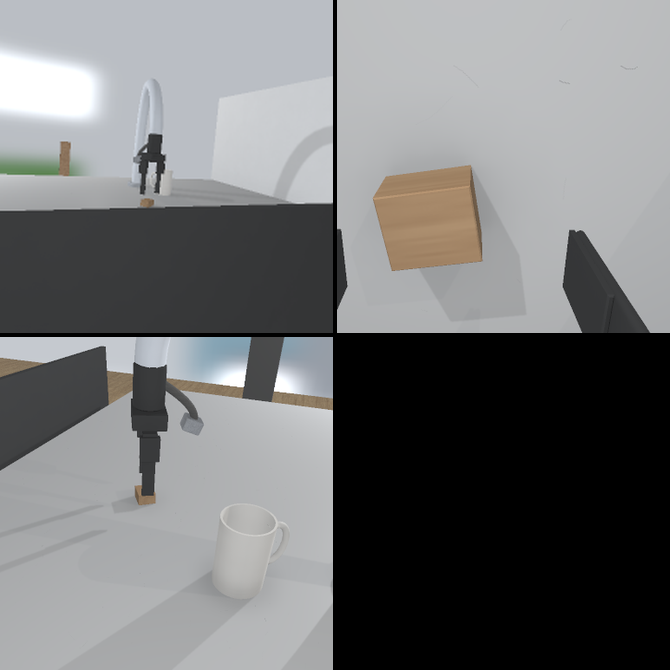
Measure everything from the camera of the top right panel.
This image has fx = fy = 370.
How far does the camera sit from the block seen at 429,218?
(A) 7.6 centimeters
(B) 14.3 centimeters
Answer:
B
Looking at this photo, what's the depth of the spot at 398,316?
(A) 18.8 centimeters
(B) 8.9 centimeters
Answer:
A
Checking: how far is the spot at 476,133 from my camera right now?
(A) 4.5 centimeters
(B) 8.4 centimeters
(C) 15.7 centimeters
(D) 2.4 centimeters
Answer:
C
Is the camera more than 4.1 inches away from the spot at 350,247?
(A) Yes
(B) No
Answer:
A
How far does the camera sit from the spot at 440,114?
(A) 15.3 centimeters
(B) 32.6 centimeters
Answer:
A
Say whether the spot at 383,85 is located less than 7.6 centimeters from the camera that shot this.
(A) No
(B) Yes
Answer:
A
